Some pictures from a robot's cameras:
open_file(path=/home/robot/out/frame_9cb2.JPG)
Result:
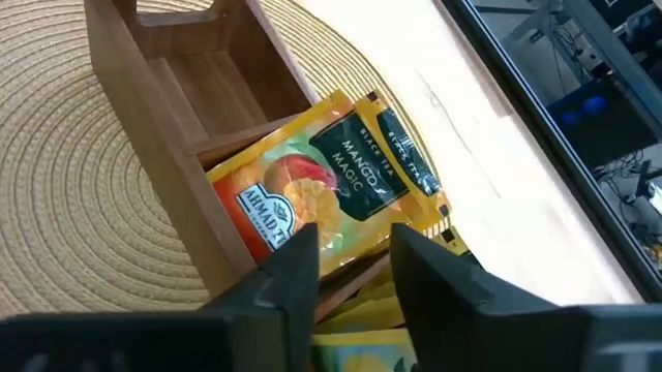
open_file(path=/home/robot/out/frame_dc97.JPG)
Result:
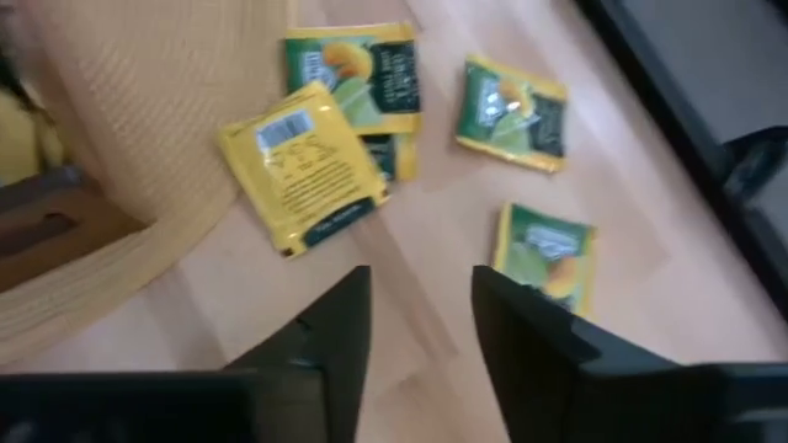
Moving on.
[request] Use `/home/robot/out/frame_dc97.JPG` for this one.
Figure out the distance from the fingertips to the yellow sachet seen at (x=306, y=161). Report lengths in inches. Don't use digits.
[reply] five inches
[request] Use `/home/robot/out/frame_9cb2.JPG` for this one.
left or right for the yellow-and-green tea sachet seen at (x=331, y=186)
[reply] left
